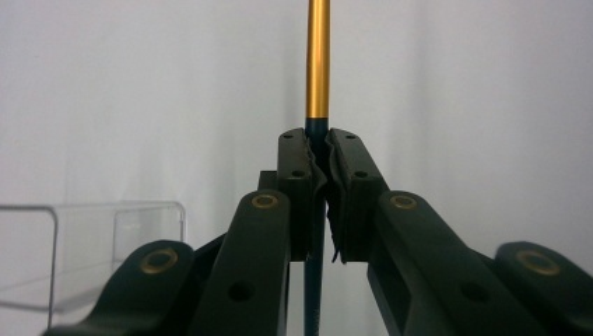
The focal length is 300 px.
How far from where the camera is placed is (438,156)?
0.17 m

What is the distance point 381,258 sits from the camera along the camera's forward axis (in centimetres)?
8.0

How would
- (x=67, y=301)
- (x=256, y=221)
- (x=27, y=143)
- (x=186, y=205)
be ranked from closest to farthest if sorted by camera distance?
1. (x=256, y=221)
2. (x=186, y=205)
3. (x=67, y=301)
4. (x=27, y=143)

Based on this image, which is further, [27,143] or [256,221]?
[27,143]

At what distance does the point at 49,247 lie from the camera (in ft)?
0.77

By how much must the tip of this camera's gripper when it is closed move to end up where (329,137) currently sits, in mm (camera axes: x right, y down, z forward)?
(7, -7, 5)

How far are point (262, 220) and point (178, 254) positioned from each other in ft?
0.06

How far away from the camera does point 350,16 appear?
0.18 m

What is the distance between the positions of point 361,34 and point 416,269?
159mm

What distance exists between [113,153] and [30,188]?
8.7 cm

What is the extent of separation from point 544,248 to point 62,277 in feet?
0.96

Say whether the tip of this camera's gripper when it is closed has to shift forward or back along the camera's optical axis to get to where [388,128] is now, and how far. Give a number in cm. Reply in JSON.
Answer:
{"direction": "forward", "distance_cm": 6.6}

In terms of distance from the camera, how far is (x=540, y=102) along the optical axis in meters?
0.15

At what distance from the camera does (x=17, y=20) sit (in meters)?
0.26

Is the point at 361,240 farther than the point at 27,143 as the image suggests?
No

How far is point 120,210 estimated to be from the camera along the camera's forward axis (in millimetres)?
219

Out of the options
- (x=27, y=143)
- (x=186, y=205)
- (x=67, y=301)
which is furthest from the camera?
(x=27, y=143)

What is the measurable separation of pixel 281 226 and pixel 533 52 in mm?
171

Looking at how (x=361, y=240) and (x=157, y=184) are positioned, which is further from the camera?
(x=157, y=184)

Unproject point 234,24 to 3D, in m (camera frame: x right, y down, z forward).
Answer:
(-0.042, -0.097, 0.203)

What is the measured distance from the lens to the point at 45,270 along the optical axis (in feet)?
0.77

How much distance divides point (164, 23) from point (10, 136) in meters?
0.17

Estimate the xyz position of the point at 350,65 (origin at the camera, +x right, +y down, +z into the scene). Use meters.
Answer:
(0.032, -0.062, 0.181)

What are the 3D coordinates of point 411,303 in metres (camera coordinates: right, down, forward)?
(0.023, 0.027, 0.060)

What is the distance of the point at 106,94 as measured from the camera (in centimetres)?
22.9

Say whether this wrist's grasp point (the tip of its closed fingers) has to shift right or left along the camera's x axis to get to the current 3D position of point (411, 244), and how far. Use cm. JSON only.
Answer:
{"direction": "right", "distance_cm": 1.9}

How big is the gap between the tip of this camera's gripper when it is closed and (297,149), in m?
0.01
